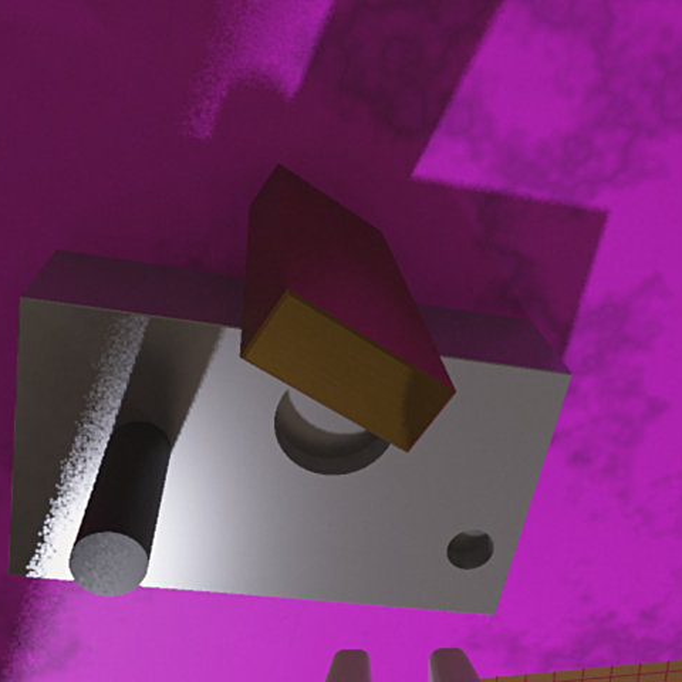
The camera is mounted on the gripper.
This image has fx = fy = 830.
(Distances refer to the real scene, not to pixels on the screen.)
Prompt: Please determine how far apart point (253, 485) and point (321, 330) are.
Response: 13 cm

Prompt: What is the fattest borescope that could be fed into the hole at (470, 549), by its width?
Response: 2 cm

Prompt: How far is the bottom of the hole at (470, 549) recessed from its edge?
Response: 1 cm

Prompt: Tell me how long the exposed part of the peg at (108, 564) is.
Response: 6 cm

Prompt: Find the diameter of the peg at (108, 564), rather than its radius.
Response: 2 cm

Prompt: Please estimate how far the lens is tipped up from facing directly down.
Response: 24°

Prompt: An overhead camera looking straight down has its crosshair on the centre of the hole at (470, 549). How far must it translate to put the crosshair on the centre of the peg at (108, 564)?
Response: 13 cm

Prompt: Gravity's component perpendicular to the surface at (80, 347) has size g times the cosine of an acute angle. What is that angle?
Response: 0°

